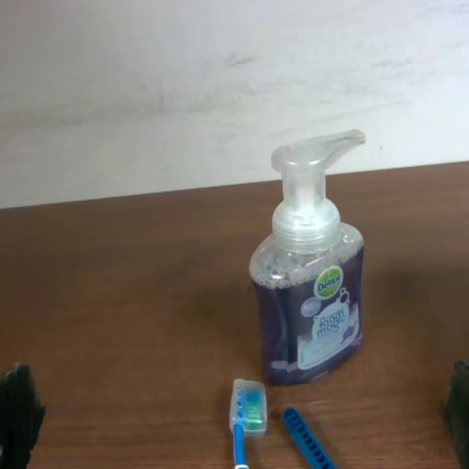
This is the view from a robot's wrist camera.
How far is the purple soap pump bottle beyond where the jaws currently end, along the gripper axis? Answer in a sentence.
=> Projected onto the approach axis, the distance from the fingertips to the purple soap pump bottle comes to 15.2 cm.
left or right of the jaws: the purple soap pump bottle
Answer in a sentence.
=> The lateral correction needed for the purple soap pump bottle is to the right.
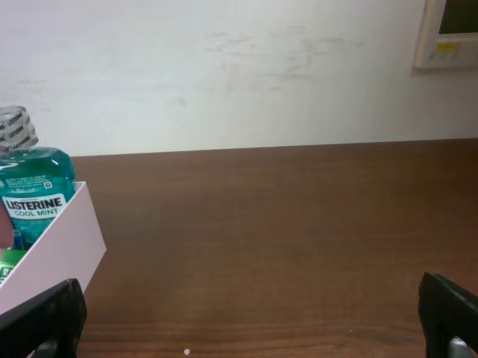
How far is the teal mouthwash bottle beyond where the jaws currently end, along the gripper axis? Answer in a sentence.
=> Projected onto the approach axis, the distance from the fingertips to the teal mouthwash bottle comes to 18.9 cm.
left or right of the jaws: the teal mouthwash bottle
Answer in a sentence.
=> The lateral correction needed for the teal mouthwash bottle is to the left.
